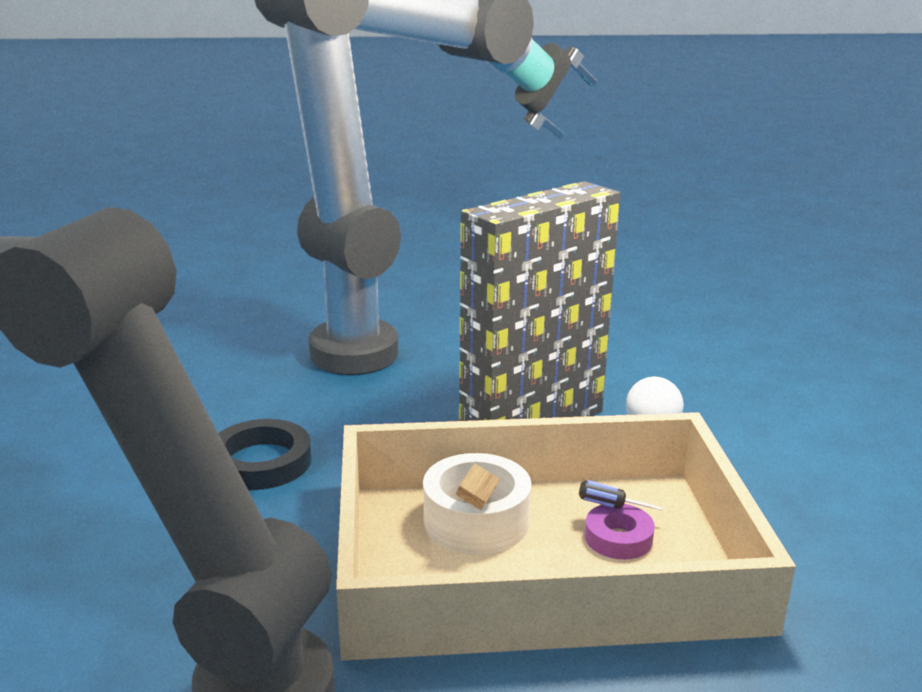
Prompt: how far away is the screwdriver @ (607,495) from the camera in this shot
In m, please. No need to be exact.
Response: 0.95 m

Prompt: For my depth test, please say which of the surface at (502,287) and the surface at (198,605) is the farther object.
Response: the surface at (502,287)

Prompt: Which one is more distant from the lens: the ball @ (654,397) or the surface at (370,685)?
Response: the ball @ (654,397)

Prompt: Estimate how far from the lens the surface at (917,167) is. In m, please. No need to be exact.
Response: 2.26 m

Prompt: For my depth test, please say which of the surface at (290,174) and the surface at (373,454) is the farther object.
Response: the surface at (290,174)

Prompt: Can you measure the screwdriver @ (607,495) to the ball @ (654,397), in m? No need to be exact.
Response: 0.19 m

